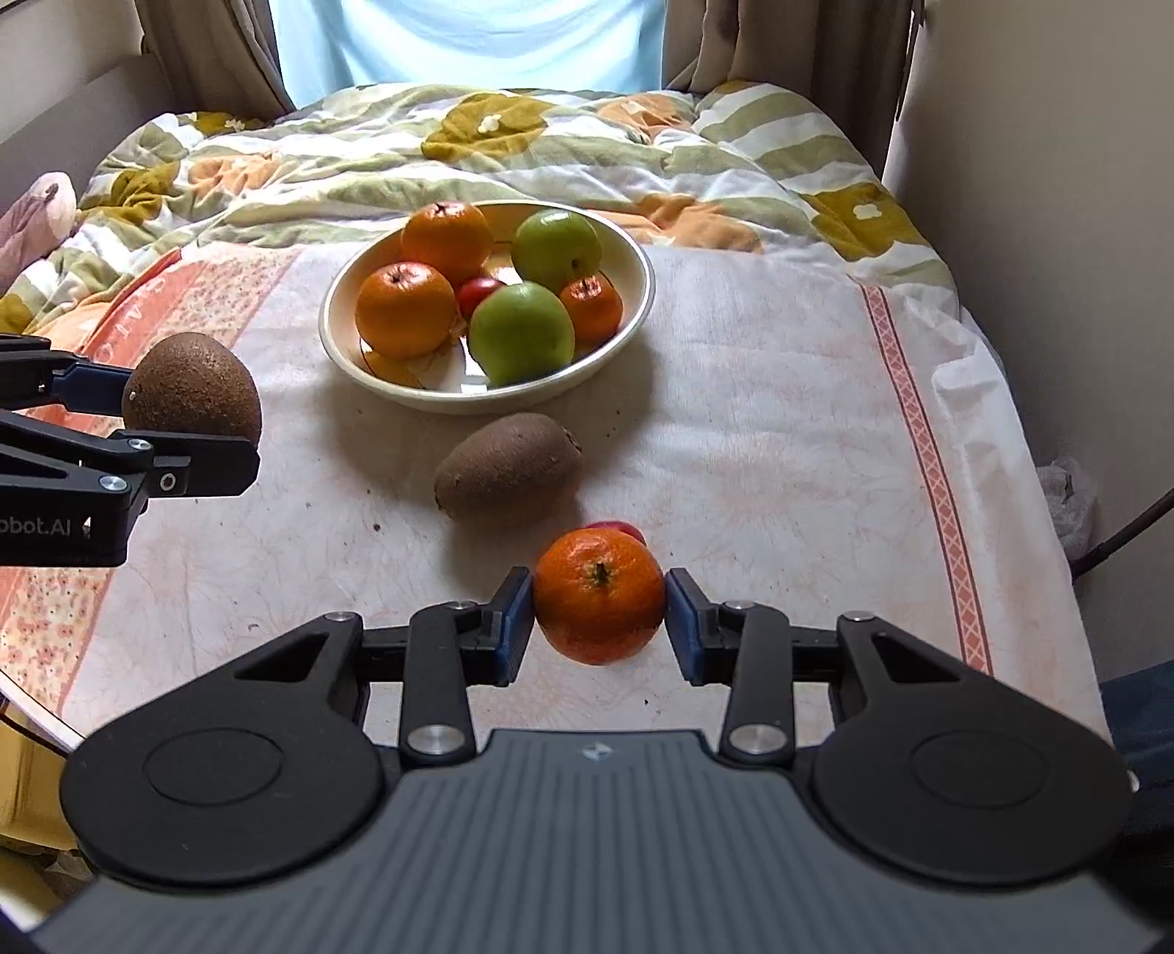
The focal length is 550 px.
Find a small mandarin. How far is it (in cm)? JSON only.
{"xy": [598, 594], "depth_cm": 12.2}
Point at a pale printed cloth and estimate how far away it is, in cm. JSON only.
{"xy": [770, 439], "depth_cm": 28.1}
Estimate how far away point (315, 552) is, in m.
0.234
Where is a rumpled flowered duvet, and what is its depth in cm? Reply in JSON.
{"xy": [441, 154], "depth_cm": 87.3}
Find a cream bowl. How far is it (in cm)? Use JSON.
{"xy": [344, 344], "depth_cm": 28.9}
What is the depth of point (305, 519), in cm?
24.5
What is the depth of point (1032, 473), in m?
0.207
